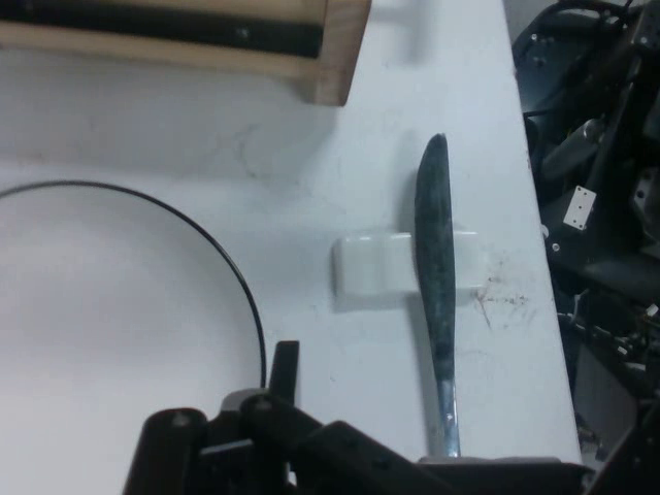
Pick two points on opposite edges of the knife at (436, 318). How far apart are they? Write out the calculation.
Real span ~ 13.7 cm
Edges: (430, 139), (440, 421)
Apparent span = sqrt((440 - 430)**2 + (421 - 139)**2) = 282 px
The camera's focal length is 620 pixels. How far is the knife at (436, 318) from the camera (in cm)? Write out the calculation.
Depth = focal length * real span / apparent span = 620 * 13.7 / 282 = 30.1 cm
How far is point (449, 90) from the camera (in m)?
0.337
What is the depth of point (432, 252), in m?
0.298
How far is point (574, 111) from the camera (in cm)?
69.3
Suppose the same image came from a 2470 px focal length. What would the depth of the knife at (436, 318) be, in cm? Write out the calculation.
Depth = focal length * real span / apparent span = 2470 * 13.7 / 282 = 120.0 cm
